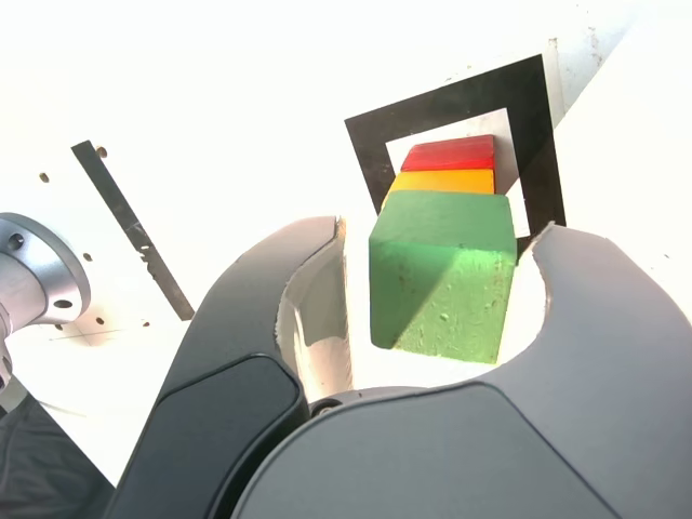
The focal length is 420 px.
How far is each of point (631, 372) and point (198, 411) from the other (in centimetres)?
6.6

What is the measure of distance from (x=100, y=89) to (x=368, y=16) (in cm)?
17.2

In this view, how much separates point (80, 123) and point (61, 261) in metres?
0.121

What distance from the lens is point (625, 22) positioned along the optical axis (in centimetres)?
17.3

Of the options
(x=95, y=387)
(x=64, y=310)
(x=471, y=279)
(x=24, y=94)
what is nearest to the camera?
(x=471, y=279)

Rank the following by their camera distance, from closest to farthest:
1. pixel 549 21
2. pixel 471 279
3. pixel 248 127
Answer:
pixel 471 279 < pixel 549 21 < pixel 248 127

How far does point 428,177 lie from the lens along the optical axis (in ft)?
0.582

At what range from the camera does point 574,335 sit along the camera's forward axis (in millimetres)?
68

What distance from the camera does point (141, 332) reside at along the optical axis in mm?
369

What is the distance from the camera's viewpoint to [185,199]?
28.2cm

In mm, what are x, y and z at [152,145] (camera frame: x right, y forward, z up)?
(-121, 267, 73)

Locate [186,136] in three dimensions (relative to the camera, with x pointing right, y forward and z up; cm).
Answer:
(-9.6, 25.7, 7.5)

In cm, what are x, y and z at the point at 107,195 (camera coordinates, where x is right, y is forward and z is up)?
(-16.8, 29.9, 4.6)

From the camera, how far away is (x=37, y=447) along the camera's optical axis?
0.638m

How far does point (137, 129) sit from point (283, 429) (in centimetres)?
25.8

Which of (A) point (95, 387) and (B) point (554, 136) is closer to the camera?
(B) point (554, 136)

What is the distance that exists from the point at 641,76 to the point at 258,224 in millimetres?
214

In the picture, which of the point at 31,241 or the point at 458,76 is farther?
the point at 31,241

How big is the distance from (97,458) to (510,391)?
0.618m

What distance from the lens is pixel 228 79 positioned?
232mm

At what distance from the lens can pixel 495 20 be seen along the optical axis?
7.27 inches

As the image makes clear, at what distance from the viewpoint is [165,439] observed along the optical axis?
0.062m

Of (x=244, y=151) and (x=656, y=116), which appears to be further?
(x=244, y=151)
